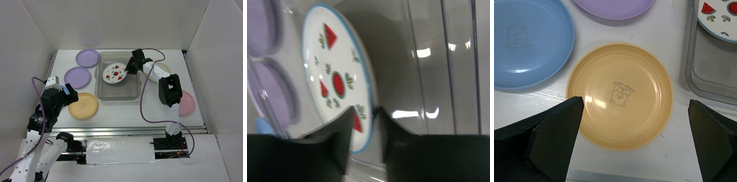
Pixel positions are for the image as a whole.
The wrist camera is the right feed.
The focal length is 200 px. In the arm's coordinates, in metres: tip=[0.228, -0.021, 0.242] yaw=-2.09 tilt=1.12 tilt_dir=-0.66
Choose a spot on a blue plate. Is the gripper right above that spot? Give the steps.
Blue plate: pixel (519, 33)
Going straight down, the gripper lands at: (604, 115)
Gap right in the image ~ -0.160 m
Gap up in the image ~ 0.141 m
Image right, in the arm's axes = (cos(yaw), sin(yaw)) = (cos(-2.09), sin(-2.09)) = (-0.496, -0.868)
Image up, in the arm's axes = (-sin(yaw), cos(yaw)) = (0.868, -0.496)
Move = gap right * image right + gap up * image up = -0.160 * (-0.496, -0.868) + 0.141 * (0.868, -0.496) = (0.202, 0.069) m
New position = tip + move = (0.228, -0.021) + (0.202, 0.069) = (0.430, 0.048) m
Distance to move = sqrt(0.202**2 + 0.069**2) = 0.213 m
Lined up (within 0.02 m)? 0.213 >= 0.02, so no
